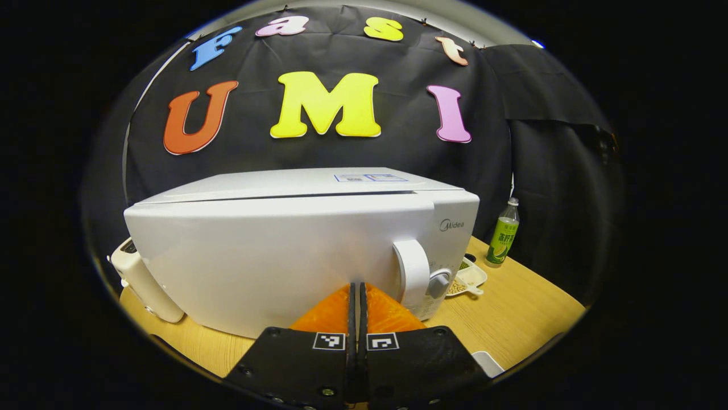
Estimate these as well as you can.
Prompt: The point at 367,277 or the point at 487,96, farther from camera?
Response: The point at 487,96.

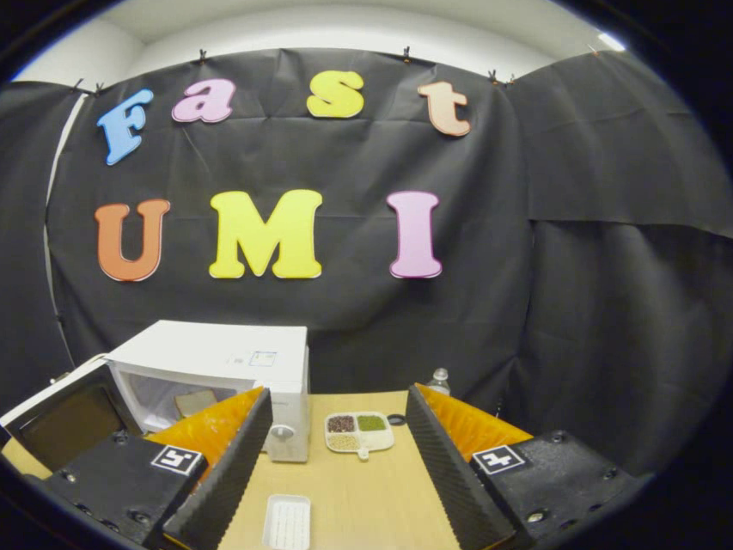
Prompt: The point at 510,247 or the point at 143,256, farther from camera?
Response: The point at 510,247.

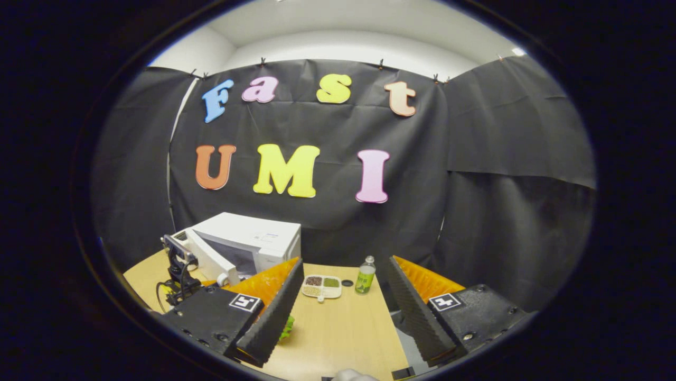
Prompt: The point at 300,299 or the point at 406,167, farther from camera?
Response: The point at 406,167.

